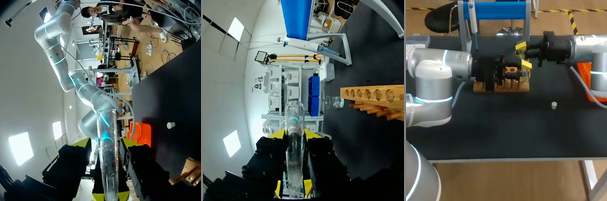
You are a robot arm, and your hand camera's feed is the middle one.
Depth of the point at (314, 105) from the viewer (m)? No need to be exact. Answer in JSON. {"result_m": 1.83}
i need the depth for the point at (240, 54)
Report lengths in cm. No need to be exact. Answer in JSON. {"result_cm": 180}
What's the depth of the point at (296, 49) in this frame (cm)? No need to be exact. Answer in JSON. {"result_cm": 223}
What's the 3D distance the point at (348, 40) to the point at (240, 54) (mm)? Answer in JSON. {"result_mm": 2692}
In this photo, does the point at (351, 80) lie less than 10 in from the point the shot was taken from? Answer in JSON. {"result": false}
